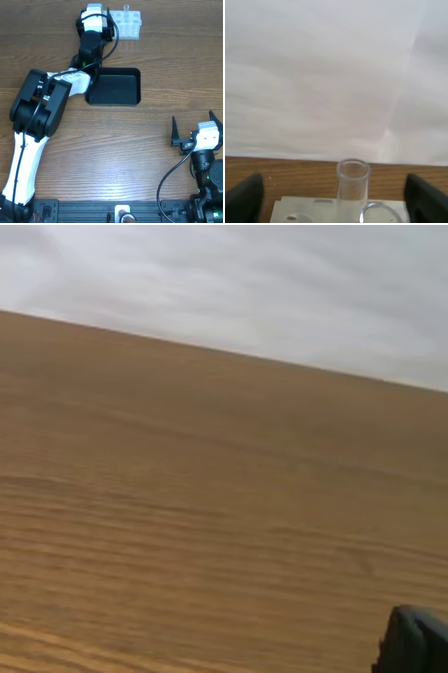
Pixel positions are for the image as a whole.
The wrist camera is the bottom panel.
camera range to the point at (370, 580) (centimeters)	41
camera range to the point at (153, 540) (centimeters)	39
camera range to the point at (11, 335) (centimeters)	57
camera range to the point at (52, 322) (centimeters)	61
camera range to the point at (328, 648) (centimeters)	36
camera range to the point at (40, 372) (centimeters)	52
